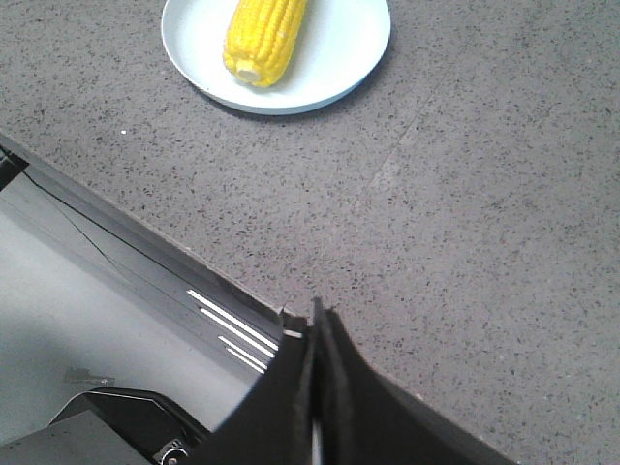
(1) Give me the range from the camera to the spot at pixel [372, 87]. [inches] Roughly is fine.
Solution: Around 15 inches.
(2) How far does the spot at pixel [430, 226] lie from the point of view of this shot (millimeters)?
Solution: That's 329 millimeters.
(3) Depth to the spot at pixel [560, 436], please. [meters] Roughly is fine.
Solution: Looks like 0.27 meters.
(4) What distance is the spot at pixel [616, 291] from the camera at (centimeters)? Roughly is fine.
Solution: I'd estimate 31 centimeters.
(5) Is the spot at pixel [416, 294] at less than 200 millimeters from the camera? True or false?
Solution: False.
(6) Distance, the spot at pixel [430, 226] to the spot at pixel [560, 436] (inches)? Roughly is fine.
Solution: Somewhere around 6 inches.
